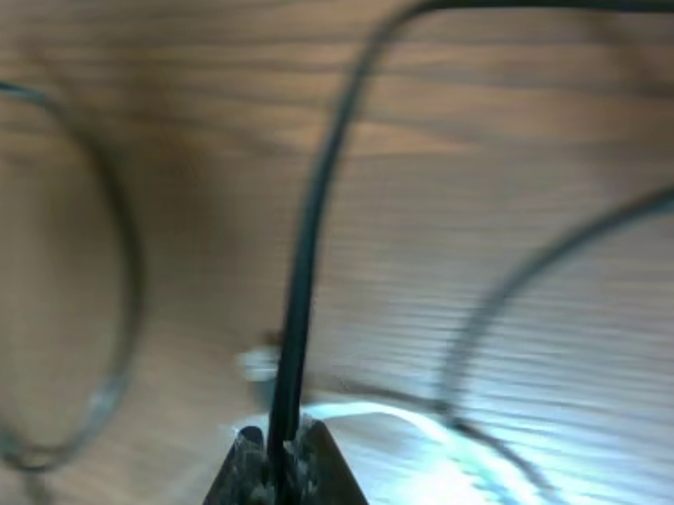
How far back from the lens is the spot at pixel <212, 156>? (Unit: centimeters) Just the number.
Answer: 25.7
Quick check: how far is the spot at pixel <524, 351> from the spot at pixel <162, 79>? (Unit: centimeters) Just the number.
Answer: 19.7
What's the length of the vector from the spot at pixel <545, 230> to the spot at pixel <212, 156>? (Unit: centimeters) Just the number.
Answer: 14.1
